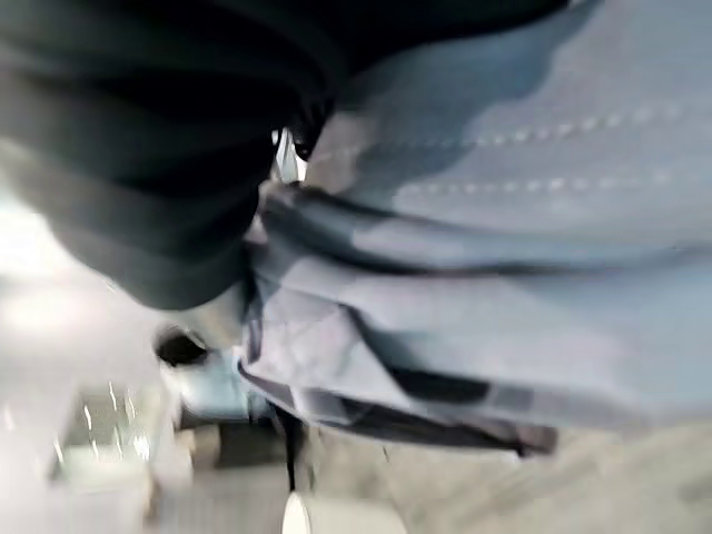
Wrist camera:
In this image, the depth of pixel (x=150, y=191) is roughly 64 mm.
Pixel (x=67, y=220) appears at a camera distance of 68 mm.
From where the picture was taken, pixel (x=312, y=29) is about 61 mm away.
In this image, the depth of pixel (x=189, y=316) is roughly 107 mm.
The distance between the camera and pixel (x=625, y=317) comes out to 112 mm.
